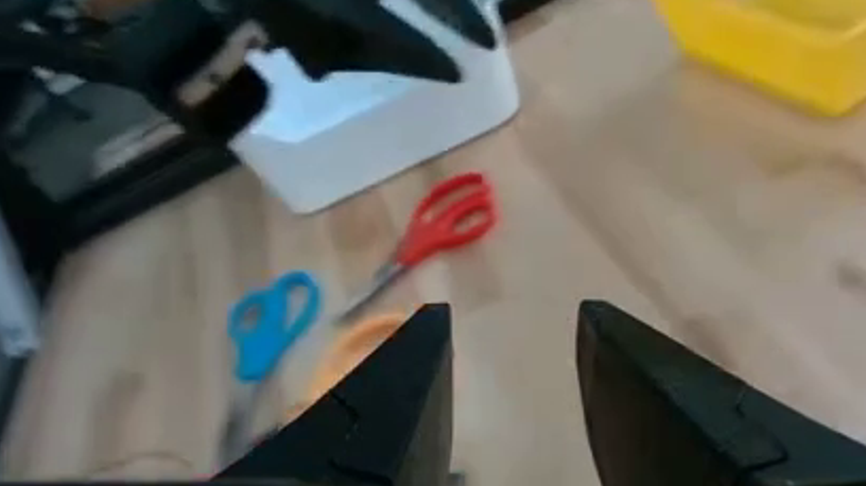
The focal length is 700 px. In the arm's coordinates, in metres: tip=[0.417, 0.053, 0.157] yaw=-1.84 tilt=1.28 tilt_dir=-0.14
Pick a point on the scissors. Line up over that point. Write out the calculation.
Scissors: pixel (264, 332)
Spot straight below the gripper: below the image
Error right in the image ~ -0.203 m
Error up in the image ~ 0.197 m
Image right, in the arm's axes = (cos(yaw), sin(yaw)) = (cos(-1.84), sin(-1.84)) = (-0.266, -0.964)
Image up, in the arm's axes = (-sin(yaw), cos(yaw)) = (0.964, -0.266)
Move = error right * image right + error up * image up = -0.203 * (-0.266, -0.964) + 0.197 * (0.964, -0.266) = (0.244, 0.143) m
Goal = tip + move = (0.417, 0.053) + (0.244, 0.143) = (0.661, 0.196) m
Length of the move = sqrt(0.244**2 + 0.143**2) = 0.283 m
Lined up before the move (within 0.02 m)? 0.283 >= 0.02, so no
